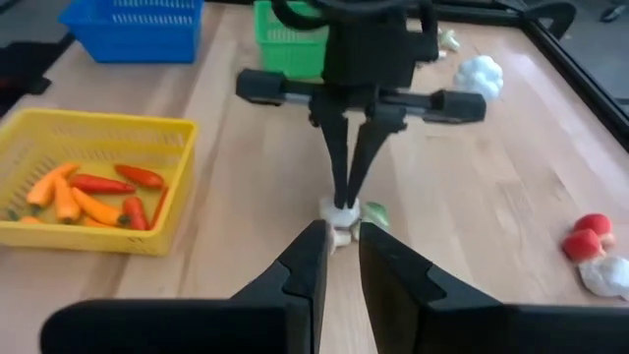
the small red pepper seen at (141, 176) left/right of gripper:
left
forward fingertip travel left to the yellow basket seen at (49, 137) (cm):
17.7
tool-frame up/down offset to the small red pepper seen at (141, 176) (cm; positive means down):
4.2
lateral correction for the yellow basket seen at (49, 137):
left
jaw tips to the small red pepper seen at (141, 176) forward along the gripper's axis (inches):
6.7
